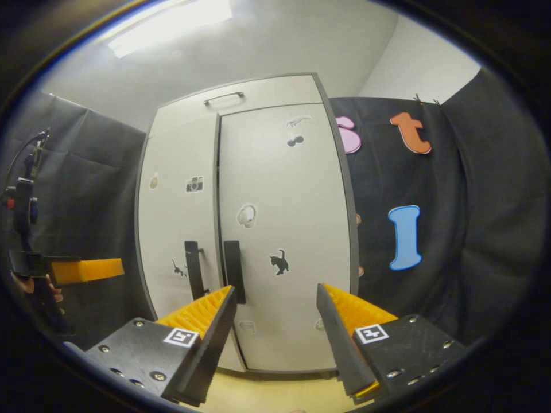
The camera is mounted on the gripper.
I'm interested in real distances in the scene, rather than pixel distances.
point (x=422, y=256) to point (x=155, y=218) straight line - 94.1 centimetres.
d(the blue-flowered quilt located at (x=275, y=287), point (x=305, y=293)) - Not found.
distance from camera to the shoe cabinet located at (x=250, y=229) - 35.6 centimetres.
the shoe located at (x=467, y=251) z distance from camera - No shoe in view.
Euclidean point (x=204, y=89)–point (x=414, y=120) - 92.0 centimetres.
